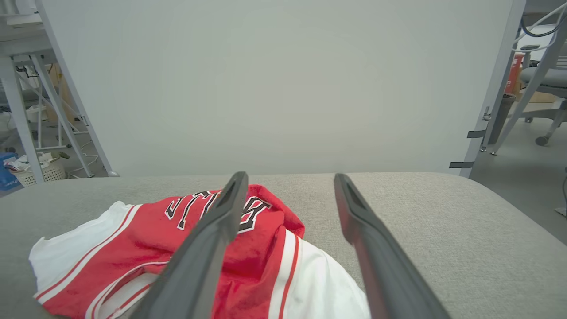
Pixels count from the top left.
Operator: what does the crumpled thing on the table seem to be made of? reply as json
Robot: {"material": "fabric"}
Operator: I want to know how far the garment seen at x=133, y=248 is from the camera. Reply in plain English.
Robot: 0.269 m, roughly.
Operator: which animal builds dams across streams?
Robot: a beaver
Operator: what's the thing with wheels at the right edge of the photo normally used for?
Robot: it's normally used for sitting on, like at a desk.
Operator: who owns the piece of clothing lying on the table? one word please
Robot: unknown
